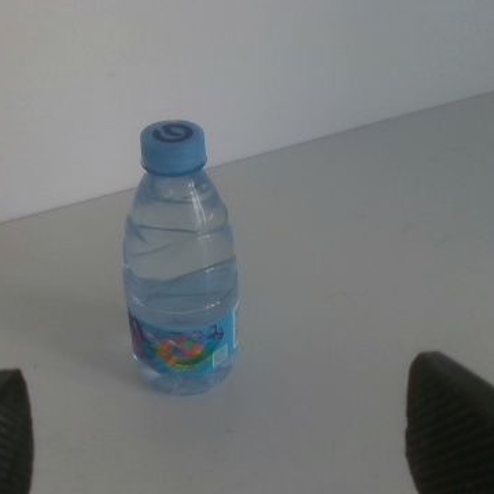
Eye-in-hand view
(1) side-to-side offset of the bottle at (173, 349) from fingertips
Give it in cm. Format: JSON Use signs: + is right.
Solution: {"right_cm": -2.0}
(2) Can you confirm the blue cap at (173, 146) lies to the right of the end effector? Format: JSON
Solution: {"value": false}
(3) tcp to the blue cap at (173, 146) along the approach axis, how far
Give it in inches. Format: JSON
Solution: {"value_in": 7.6}
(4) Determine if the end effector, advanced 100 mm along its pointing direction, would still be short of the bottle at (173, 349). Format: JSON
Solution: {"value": true}
